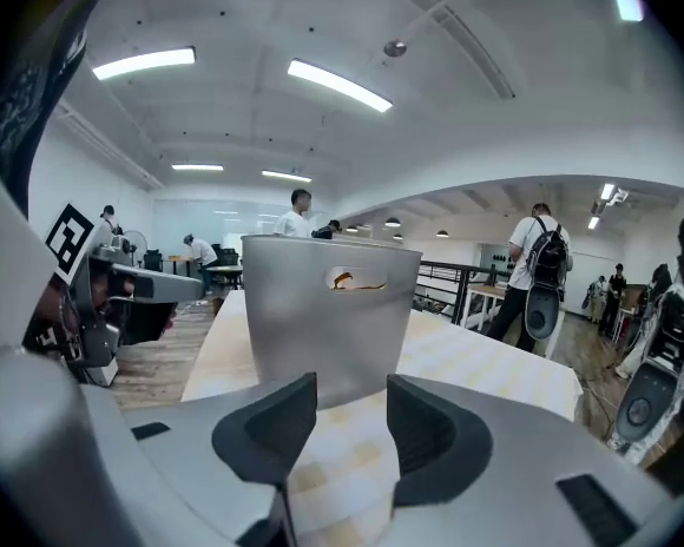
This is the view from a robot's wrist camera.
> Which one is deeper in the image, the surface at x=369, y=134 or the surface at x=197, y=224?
the surface at x=197, y=224
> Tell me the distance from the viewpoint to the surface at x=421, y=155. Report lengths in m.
3.01 m
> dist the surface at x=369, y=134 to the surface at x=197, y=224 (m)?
5.82 m
